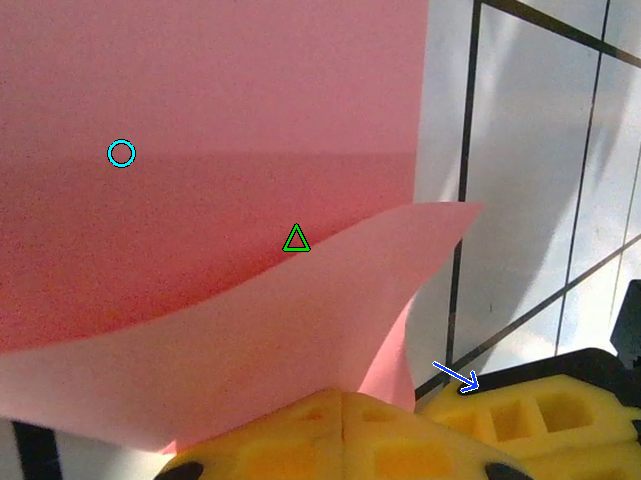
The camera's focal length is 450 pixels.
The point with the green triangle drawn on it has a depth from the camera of 7.9 cm.
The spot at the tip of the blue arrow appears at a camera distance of 11.4 cm.
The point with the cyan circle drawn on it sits 5.6 cm from the camera.
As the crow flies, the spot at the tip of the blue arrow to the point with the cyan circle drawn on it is 9.9 cm.
